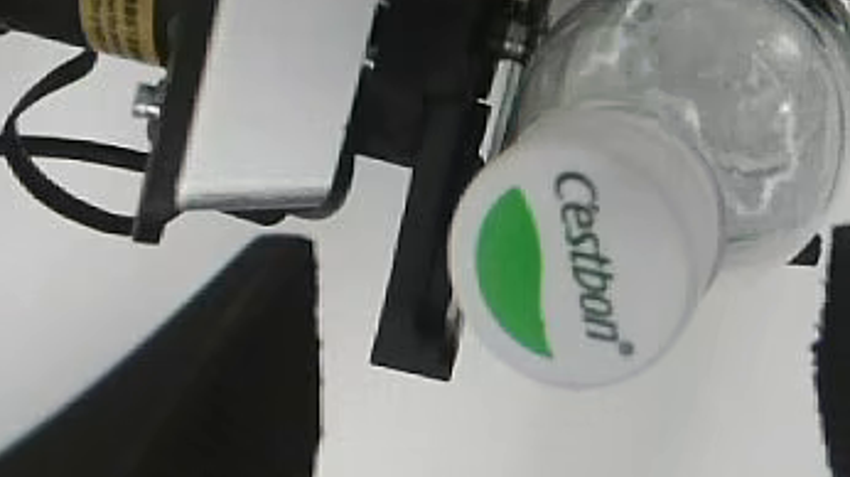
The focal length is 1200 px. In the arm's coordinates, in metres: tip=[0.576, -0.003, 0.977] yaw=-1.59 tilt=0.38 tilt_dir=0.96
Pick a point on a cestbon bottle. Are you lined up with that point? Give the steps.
Cestbon bottle: at (740, 99)
Spot straight below the gripper: (628, 243)
Error right in the image ≈ 0.003 m
Error up in the image ≈ 0.002 m
Image right, in the arm's axes = (cos(yaw), sin(yaw)) = (cos(-1.59), sin(-1.59)) = (-0.019, -1.000)
Image up, in the arm's axes = (-sin(yaw), cos(yaw)) = (1.000, -0.019)
Move = error right × image right + error up × image up = 0.003 × (-0.019, -1.000) + 0.002 × (1.000, -0.019) = (0.002, -0.003) m
New position = tip + move = (0.576, -0.003) + (0.002, -0.003) = (0.578, -0.006) m
Distance to move = √(0.002² + (-0.003)²) = 0.004 m
Lined up (within 0.02 m)? 0.004 < 0.02, so yes
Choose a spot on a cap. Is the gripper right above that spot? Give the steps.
Cap: at (576, 249)
Spot straight below the gripper: (628, 243)
Error right in the image ≈ -0.006 m
Error up in the image ≈ -0.001 m
Image right, in the arm's axes = (cos(yaw), sin(yaw)) = (cos(-1.59), sin(-1.59)) = (-0.019, -1.000)
Image up, in the arm's axes = (-sin(yaw), cos(yaw)) = (1.000, -0.019)
Move = error right × image right + error up × image up = -0.006 × (-0.019, -1.000) + (-0.001) × (1.000, -0.019) = (-0.001, 0.006) m
New position = tip + move = (0.576, -0.003) + (-0.001, 0.006) = (0.575, 0.003) m
Distance to move = √((-0.001)² + 0.006²) = 0.006 m
Lined up (within 0.02 m)? 0.006 < 0.02, so yes
